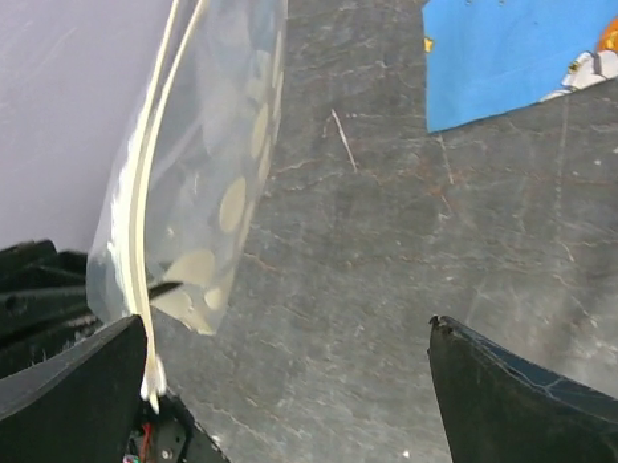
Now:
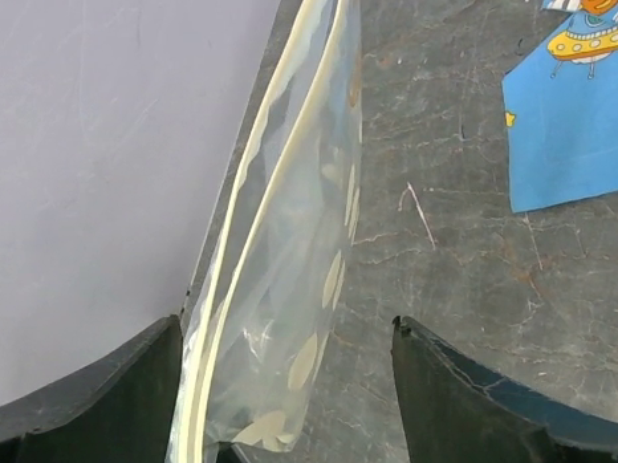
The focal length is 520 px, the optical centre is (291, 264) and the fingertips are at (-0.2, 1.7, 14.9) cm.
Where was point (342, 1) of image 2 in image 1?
out of view
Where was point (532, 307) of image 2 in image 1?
[442, 218]
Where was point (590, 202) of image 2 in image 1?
[496, 119]
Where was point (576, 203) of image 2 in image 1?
[484, 121]
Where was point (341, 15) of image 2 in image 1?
out of view
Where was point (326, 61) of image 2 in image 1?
out of view
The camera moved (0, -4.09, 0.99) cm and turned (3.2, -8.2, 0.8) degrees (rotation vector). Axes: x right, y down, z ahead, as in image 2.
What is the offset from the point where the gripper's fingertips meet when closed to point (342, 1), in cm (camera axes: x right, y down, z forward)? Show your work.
Same point in image 1: out of view, so can't triangulate
Estimated depth ≈ 16.0 cm
Right of the camera = (x - centre x) * depth / focal length = (342 - 291) * 16.0 / 520 = 1.6 cm
Down from the camera = (y - centre y) * depth / focal length = (1 - 264) * 16.0 / 520 = -8.1 cm
Offset = (right, down, depth) - fingertips = (1.6, -8.1, 16.0) - (-0.2, 1.7, 14.9) = (1.8, -9.8, 1.1) cm
Would closing now pinch that exact spot? no
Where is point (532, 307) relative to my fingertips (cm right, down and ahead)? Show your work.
Same point in image 1: (442, 218)
Lens distortion: small
Corrected for the turn = (442, 218) rotated by (-3.2, 8.2, -0.8) degrees = (526, 243)
Parallax in y = 243 - 307 = -64 px
Pixels from centre = 243 - 264 = -21 px
Depth = (focal length * move down - pixels from centre * move ahead) / parallax = (520 * (-4.09) - (-21) * 0.99) / (-64) = (-2126.8 - (-20.79)) / (-64) = -2106.01 / (-64) = 32.9 cm
Right of the camera = (x - centre x) * depth / focal length = (532 - 291) * 32.9 / 520 = 15.2 cm
Down from the camera = (y - centre y) * depth / focal length = (307 - 264) * 32.9 / 520 = 2.7 cm
Offset = (right, down, depth) - fingertips = (15.2, 2.7, 32.9) - (-0.2, 1.7, 14.9) = (15.4, 1.0, 18.0) cm
Would closing now pinch that exact spot? no
